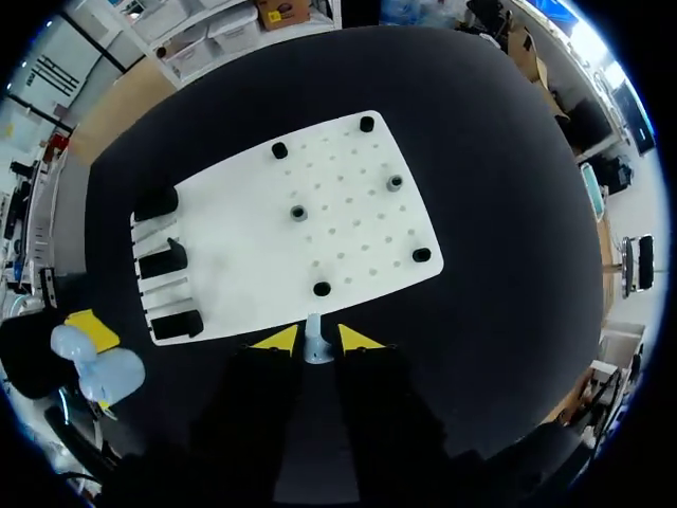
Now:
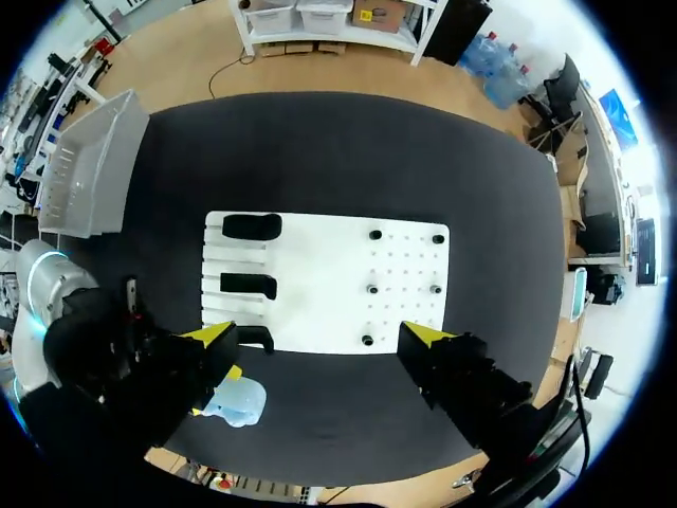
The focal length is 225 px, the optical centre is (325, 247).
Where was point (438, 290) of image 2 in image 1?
[397, 181]
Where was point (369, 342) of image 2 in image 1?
[326, 290]
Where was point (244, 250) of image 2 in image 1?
[161, 231]
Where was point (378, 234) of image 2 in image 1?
[282, 149]
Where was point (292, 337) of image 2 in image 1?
[228, 314]
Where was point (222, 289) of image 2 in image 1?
[144, 277]
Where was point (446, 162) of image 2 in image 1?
[352, 61]
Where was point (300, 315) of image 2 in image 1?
[227, 282]
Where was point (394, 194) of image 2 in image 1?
[296, 108]
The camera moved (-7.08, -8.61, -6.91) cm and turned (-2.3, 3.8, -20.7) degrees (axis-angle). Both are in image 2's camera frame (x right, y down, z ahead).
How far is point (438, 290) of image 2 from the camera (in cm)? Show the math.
In image 1: (397, 181)
Lens distortion: too large to triangulate
Depth by eye ≈ 23.7 cm
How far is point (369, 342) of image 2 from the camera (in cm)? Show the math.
In image 1: (326, 290)
Lens distortion: too large to triangulate
Depth by eye ≈ 23.2 cm
